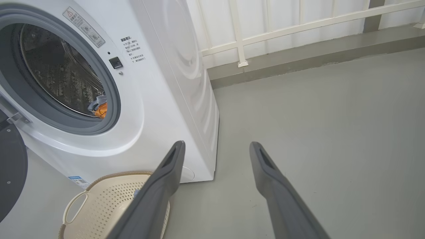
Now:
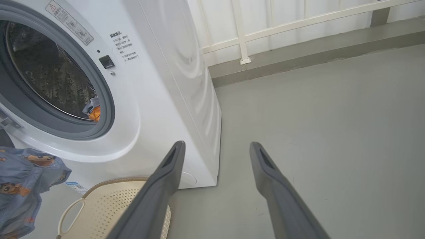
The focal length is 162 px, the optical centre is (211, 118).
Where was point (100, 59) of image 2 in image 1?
[110, 60]
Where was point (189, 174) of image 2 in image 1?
[188, 169]
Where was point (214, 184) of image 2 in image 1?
[211, 178]
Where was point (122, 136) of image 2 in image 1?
[126, 132]
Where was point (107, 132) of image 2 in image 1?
[112, 128]
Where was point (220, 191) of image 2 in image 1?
[218, 185]
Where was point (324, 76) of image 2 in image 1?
[317, 80]
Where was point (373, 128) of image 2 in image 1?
[360, 128]
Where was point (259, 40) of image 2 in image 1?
[256, 44]
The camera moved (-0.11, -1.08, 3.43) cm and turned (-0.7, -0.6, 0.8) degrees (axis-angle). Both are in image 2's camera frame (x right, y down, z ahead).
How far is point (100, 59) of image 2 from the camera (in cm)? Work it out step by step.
Match in image 1: (110, 60)
Lens distortion: small
With the camera's turn undone = (110, 60) rotated by (0.7, 0.6, -0.8) degrees = (111, 60)
Disparity in x = 111 - 100 = 11 px
Pixels from centre = 111 - 211 = -100 px
Depth = (focal length · move right - pixels from centre · move ahead) / disparity = (162 · (-0.11) - (-100) · 3.43) / 11 = (-17.82 - (-343)) / 11 = 325.18 / 11 = 29.6 cm
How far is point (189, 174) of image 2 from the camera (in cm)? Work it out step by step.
Match in image 1: (188, 169)
Lens distortion: small
With the camera's turn undone = (188, 169) rotated by (0.7, 0.6, -0.8) degrees = (191, 167)
Disparity in y = 167 - 174 = -7 px, too small to triangulate
Depth by eye ≈ 46.9 cm
